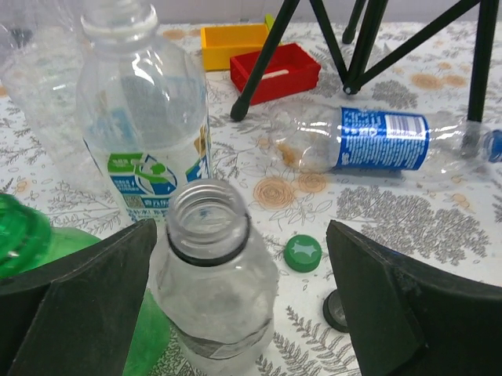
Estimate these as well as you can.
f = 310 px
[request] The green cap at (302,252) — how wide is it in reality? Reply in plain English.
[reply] The breadth of the green cap at (302,252) is about 2.9 centimetres.
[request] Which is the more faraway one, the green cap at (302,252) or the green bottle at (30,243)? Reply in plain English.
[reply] Between the green cap at (302,252) and the green bottle at (30,243), the more distant from the lens is the green cap.
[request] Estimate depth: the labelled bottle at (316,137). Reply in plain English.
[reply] The distance between the lens and the labelled bottle at (316,137) is 28.6 centimetres.
